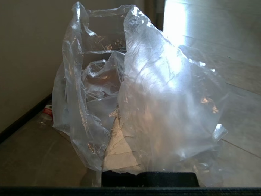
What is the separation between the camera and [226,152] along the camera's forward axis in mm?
756

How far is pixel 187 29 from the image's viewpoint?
1502mm

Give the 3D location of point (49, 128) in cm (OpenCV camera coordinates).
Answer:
(-42.0, 15.8, 89.0)

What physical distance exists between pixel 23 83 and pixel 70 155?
0.43 meters

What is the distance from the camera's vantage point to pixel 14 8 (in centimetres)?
70.2

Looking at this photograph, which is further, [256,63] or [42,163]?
[256,63]

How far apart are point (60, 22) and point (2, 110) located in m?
0.53

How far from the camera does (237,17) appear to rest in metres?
1.62

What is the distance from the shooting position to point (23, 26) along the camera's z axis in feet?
2.48

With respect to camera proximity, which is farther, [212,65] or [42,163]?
[212,65]

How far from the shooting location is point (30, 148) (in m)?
0.82

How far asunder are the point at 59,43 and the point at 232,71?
41.00 inches

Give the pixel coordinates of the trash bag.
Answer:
[140, 89]

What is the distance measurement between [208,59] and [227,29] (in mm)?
500

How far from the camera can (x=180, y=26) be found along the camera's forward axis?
154.2cm

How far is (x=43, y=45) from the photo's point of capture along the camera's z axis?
864mm

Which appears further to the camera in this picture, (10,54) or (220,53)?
(220,53)

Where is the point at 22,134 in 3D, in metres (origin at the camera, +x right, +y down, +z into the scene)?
(-0.552, 0.185, 0.875)
